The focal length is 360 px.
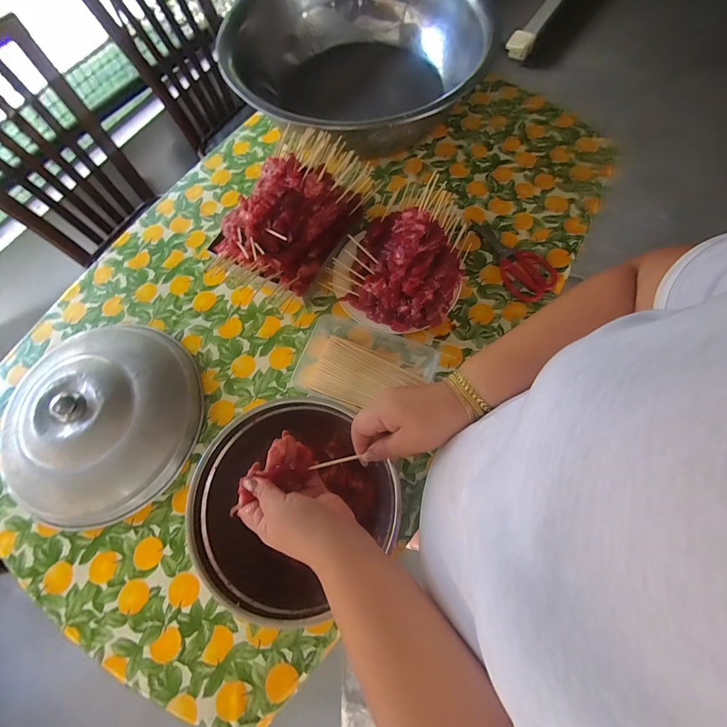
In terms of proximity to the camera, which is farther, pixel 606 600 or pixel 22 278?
pixel 22 278

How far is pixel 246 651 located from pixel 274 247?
652mm

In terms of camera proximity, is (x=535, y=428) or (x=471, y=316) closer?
(x=535, y=428)

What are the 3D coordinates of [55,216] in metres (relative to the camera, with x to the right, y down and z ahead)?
(-0.910, -0.433, 1.075)

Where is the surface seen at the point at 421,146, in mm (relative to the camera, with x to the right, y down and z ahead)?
(141, -525, 884)

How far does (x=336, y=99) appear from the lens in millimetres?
987

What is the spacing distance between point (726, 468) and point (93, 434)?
28.71 inches

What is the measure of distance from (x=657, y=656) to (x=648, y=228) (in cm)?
206.3

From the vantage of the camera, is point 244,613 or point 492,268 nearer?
point 244,613

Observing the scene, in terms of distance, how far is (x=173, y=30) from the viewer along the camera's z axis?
3.845ft

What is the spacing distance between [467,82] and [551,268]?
41.6cm

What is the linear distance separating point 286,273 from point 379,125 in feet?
1.092

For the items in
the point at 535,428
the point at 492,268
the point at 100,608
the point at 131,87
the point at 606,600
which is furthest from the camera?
the point at 131,87

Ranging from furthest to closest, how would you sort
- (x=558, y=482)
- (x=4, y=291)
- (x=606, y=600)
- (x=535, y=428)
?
(x=4, y=291), (x=535, y=428), (x=558, y=482), (x=606, y=600)

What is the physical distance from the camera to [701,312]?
0.190 m

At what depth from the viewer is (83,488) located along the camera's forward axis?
58.5 cm

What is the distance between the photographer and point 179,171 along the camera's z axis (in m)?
1.447

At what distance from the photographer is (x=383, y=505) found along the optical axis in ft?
1.787

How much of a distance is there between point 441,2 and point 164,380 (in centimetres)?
107.9

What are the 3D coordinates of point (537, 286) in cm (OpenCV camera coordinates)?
(35.1, -15.5, 73.4)

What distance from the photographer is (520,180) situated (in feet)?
2.739

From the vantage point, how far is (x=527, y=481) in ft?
0.714

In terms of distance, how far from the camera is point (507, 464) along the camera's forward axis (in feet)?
0.798
